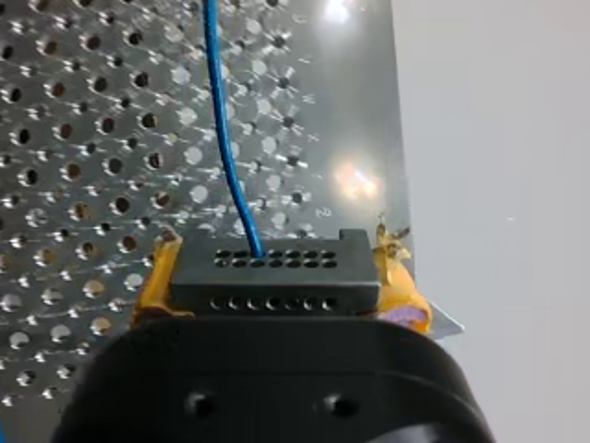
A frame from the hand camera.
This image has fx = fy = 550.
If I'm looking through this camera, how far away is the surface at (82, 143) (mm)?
268
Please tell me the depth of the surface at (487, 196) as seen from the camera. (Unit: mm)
332
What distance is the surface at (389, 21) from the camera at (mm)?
290
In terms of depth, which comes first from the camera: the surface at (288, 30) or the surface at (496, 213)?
surface at (288, 30)
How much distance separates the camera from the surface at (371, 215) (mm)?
302
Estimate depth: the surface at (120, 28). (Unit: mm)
265
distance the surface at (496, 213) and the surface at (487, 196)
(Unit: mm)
12
